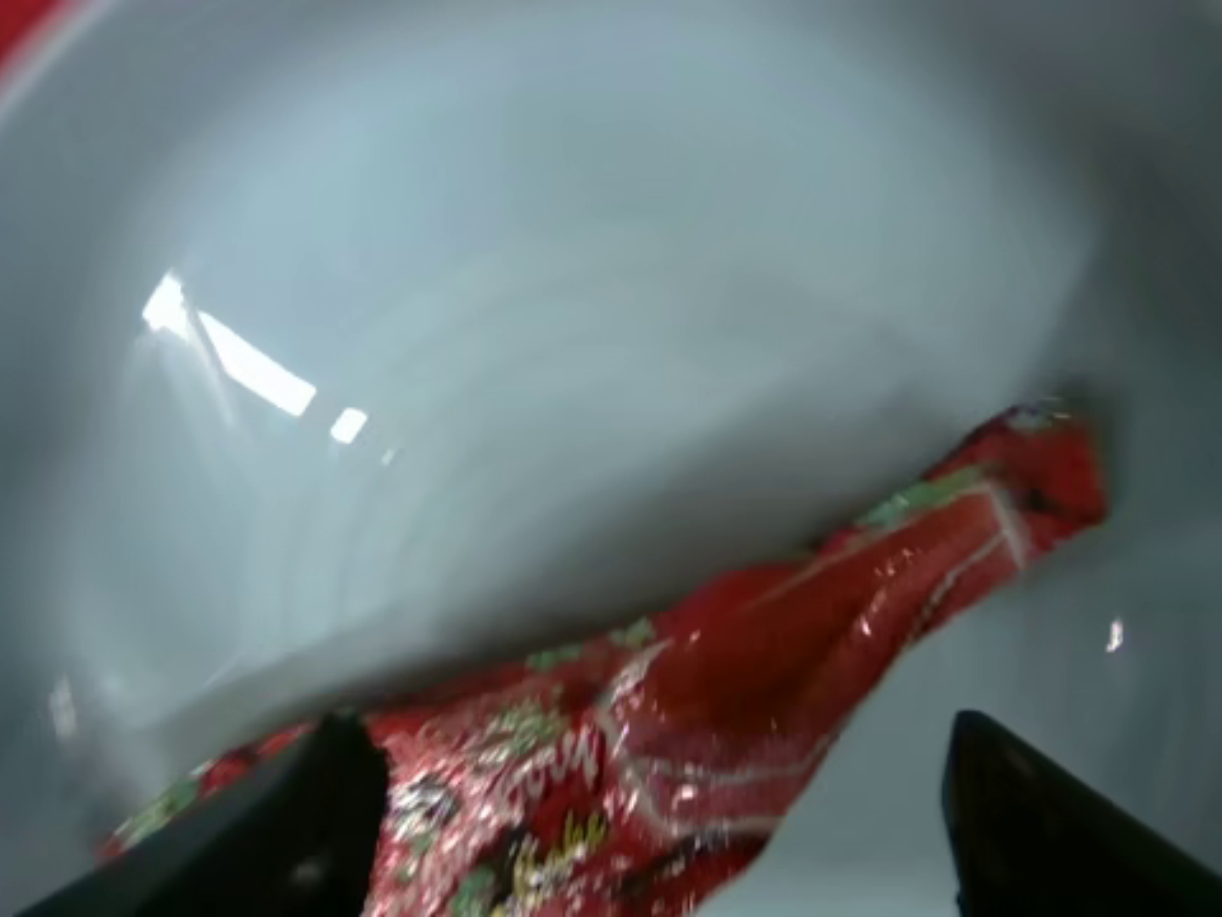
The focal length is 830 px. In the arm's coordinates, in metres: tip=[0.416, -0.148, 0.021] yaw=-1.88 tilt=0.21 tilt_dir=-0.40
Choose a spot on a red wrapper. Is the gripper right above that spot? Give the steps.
Red wrapper: pixel (604, 765)
Where the gripper would land: (658, 714)
Gap right in the picture: about -0.006 m
Gap up in the picture: about -0.006 m
Picture right, in the arm's axes = (cos(yaw), sin(yaw)) = (cos(-1.88), sin(-1.88)) = (-0.304, -0.953)
Picture up, in the arm's axes = (-sin(yaw), cos(yaw)) = (0.953, -0.304)
Move = gap right * picture right + gap up * picture up = -0.006 * (-0.304, -0.953) + (-0.006) * (0.953, -0.304) = (-0.004, 0.008) m
New position = tip + move = (0.416, -0.148) + (-0.004, 0.008) = (0.412, -0.140) m
Length of the move = sqrt((-0.004)^2 + 0.008^2) = 0.009 m
Lined up (within 0.02 m)? 0.009 < 0.02, so yes
